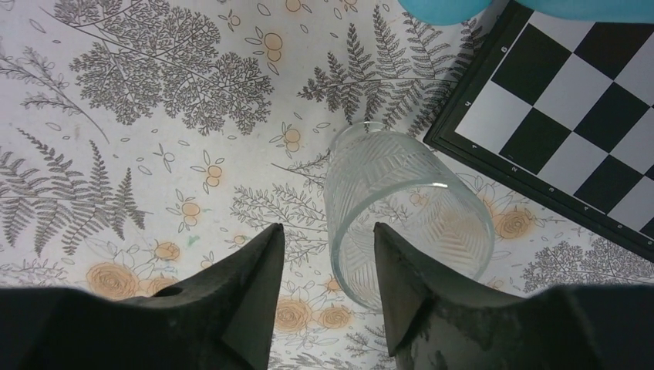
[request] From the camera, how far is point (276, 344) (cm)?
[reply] Roughly 31.0 cm.
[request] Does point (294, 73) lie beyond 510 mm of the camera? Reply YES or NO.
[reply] NO.
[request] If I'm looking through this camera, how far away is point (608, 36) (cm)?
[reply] Roughly 19.4 cm.
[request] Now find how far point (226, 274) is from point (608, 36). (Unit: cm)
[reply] Roughly 24.6 cm.
